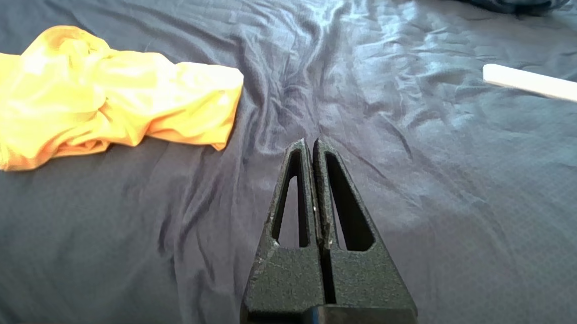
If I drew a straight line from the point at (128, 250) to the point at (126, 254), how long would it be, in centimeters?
0.4 cm

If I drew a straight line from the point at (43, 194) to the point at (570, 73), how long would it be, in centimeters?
78.5 cm

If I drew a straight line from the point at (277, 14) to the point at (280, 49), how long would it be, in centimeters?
14.8 cm

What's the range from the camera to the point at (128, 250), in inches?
11.9 in

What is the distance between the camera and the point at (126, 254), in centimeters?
29.9 cm

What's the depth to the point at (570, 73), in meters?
0.549 m

